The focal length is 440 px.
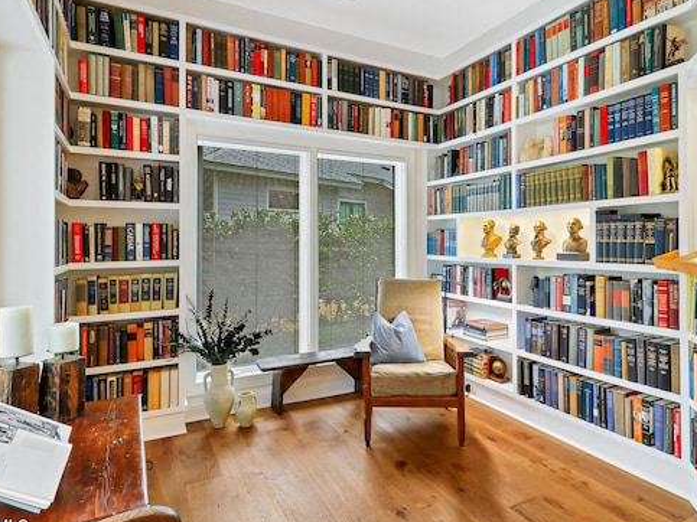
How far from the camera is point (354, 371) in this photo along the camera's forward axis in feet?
11.6

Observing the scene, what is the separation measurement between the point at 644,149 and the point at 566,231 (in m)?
0.71

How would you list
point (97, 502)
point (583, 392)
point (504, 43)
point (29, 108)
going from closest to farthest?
point (97, 502), point (29, 108), point (583, 392), point (504, 43)

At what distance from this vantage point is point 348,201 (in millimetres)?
3828

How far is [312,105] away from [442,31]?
1218mm

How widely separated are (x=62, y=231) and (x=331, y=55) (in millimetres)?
2238

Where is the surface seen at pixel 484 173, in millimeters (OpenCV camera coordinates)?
(1056, -680, 3350)

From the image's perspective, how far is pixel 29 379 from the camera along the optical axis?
5.00 feet

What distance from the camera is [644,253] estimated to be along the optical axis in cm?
231

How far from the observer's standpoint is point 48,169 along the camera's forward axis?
6.93 ft

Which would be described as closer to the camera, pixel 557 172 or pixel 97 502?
pixel 97 502

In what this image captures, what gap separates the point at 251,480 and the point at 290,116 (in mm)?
2444

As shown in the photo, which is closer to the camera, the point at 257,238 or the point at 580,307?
the point at 580,307

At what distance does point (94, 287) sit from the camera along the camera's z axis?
9.16 ft

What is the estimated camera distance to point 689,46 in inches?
85.1

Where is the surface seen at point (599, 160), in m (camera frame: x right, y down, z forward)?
(1.62, -0.65, 2.74)

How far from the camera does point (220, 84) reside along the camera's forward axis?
3.14m

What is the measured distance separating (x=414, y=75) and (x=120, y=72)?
2.28m

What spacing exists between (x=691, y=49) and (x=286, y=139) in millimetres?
2616

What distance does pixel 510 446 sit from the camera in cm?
269

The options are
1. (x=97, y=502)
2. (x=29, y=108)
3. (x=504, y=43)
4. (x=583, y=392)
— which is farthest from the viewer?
(x=504, y=43)

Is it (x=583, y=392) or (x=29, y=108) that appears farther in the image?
(x=583, y=392)

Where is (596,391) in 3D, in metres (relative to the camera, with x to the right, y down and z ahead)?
(1.47, 0.77, 2.56)
